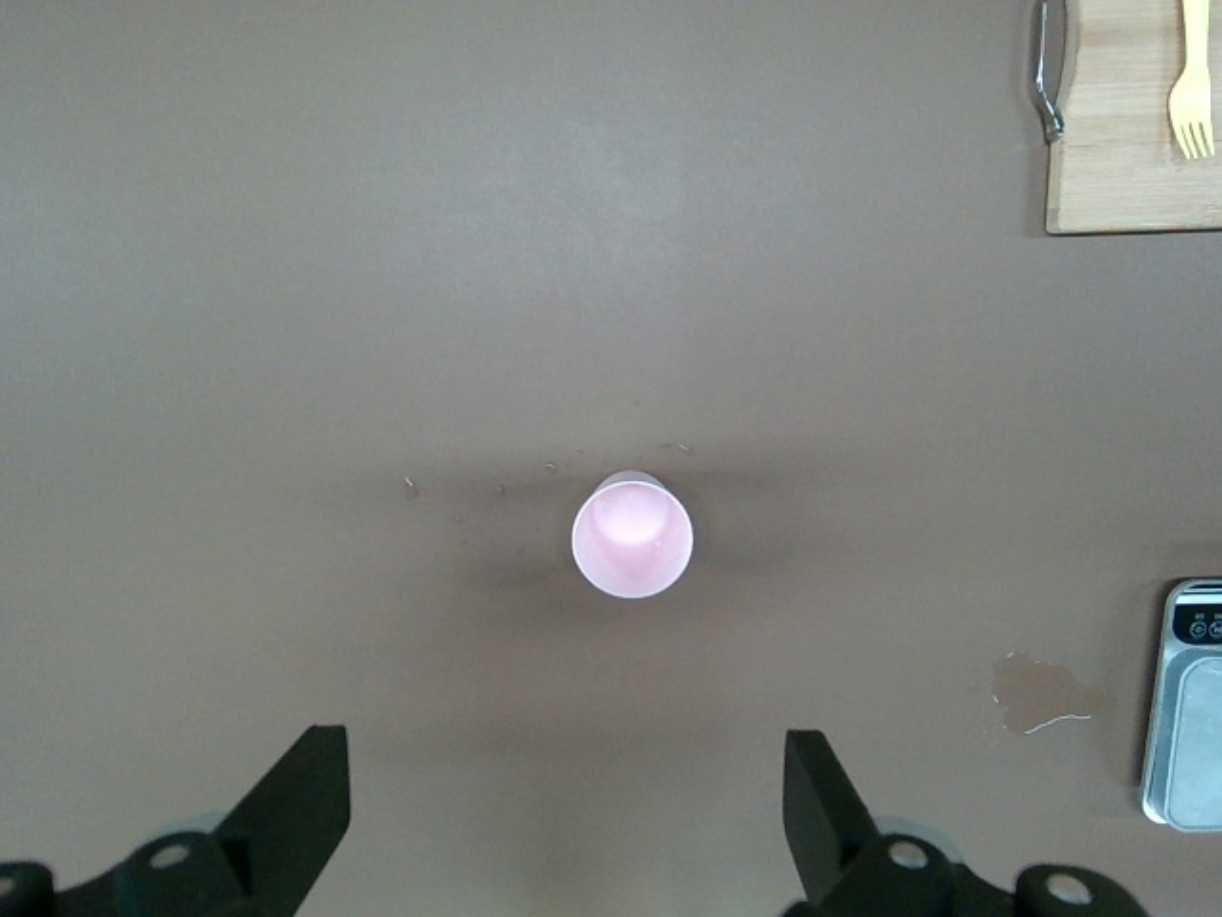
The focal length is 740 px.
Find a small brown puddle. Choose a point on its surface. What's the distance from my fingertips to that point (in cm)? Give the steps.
Where the fingertips would meet: at (570, 746), depth ~ 16.4 cm
Small brown puddle: at (1037, 692), depth ~ 58.2 cm
Forward = object depth - fingertip depth = 58.2 - 16.4 = 41.8 cm
Right of the fingertips ~ 34.4 cm
Down from the fingertips ~ 11.7 cm
Straight-line distance = sqrt(forward**2 + right**2 + down**2) = sqrt(41.8**2 + 34.4**2 + 11.7**2) = 55.4 cm
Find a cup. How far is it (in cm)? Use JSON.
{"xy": [631, 530], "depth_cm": 54.7}
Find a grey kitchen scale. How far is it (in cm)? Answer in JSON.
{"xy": [1180, 778], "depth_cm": 56.5}
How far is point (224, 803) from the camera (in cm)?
59.7
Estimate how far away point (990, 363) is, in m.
0.531
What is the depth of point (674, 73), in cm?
49.1
